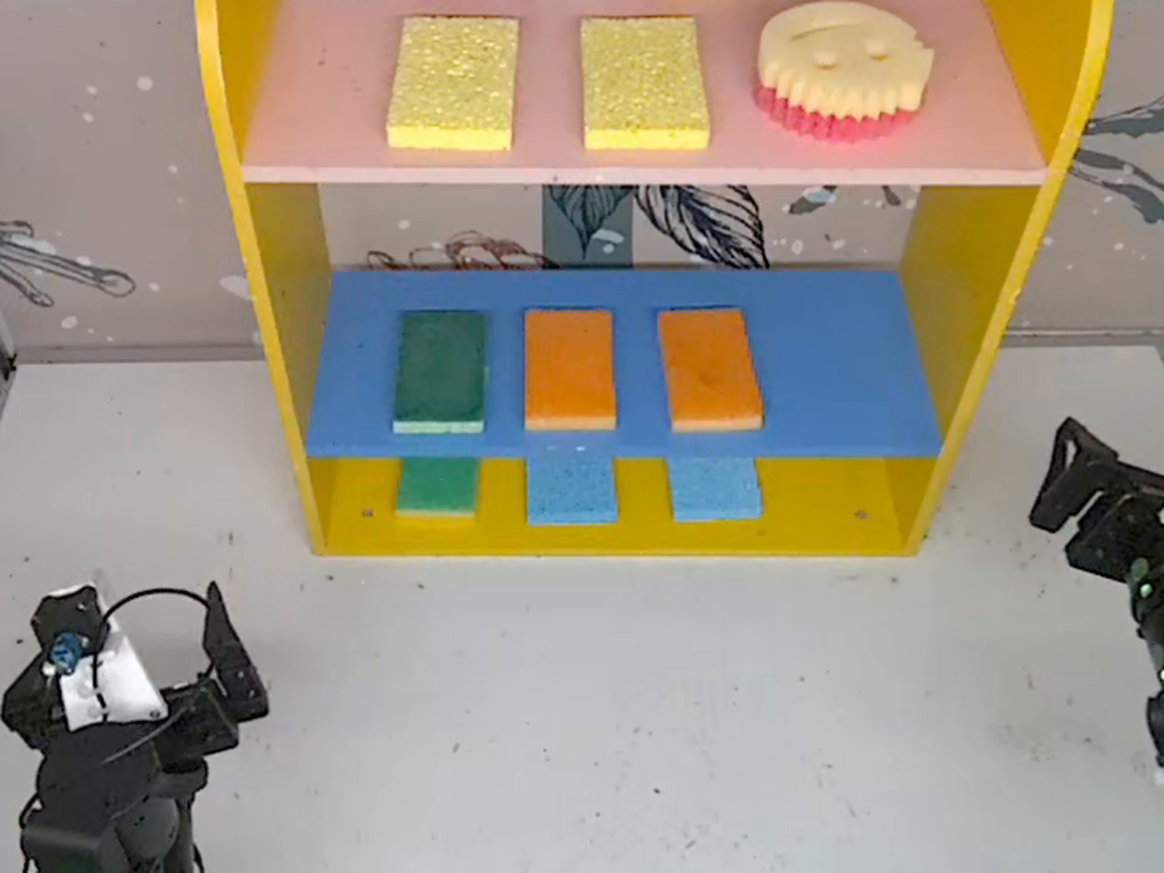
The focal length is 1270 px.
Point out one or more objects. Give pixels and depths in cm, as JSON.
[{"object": "orange sponge", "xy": [712, 377], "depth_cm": 99.8}, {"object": "pale yellow sponge", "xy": [570, 351], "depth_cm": 101.5}, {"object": "dark green sponge", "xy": [439, 354], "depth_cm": 100.5}, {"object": "yellow shelf with coloured boards", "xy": [547, 328], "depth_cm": 102.5}]
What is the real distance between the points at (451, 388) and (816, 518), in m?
0.34
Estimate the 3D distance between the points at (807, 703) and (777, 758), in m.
0.06
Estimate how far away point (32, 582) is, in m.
1.08
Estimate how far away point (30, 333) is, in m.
1.26
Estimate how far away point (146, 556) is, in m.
1.08
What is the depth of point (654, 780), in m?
0.95
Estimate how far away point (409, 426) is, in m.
0.97
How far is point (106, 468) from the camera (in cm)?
115.0
